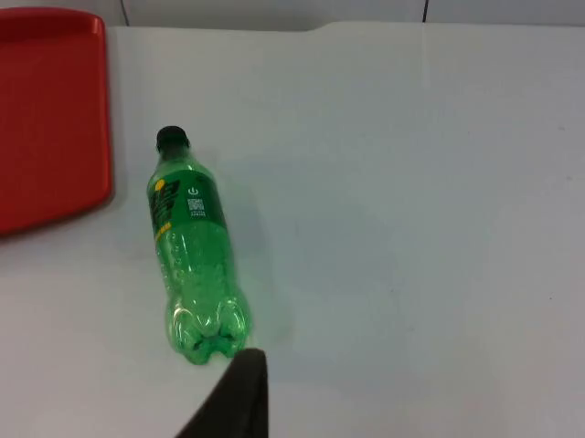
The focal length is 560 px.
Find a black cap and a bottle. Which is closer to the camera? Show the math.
Black cap: at (171, 136), depth ≈ 53.2 cm
Bottle: at (207, 314), depth ≈ 39.9 cm
Compare the depths: 39.9 < 53.2
Closer to the camera: bottle
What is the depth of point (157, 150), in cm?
53.8
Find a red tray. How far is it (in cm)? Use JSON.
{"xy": [56, 173], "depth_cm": 56.0}
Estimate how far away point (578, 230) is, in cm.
50.2
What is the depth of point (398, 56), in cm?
67.7
